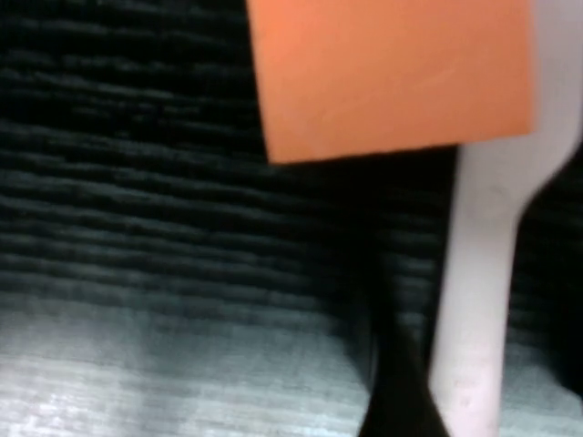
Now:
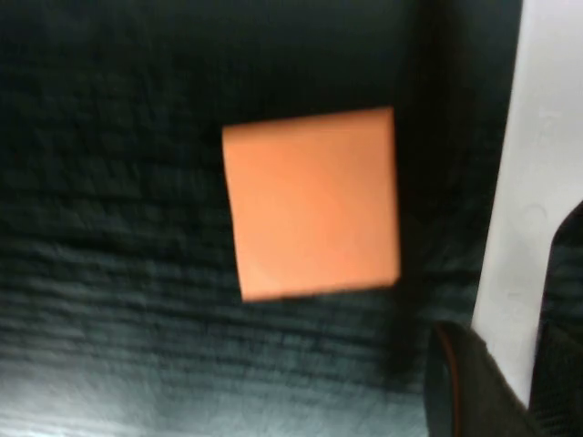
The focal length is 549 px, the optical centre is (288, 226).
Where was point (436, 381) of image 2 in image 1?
on the gripper
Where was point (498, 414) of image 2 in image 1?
on the gripper
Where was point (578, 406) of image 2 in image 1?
on the gripper
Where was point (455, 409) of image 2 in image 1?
on the gripper
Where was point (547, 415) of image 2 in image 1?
on the gripper
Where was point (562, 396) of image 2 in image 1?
on the gripper
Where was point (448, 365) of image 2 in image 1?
on the gripper
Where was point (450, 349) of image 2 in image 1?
on the gripper
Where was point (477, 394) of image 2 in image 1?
on the gripper
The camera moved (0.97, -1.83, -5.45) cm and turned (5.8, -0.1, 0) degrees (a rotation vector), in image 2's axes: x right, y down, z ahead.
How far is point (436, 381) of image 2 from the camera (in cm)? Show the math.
In image 1: it moves with the camera, so can't triangulate
Depth by eye ≈ 10.5 cm
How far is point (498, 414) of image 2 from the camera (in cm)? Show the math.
In image 1: it moves with the camera, so can't triangulate
Depth by eye ≈ 7.8 cm
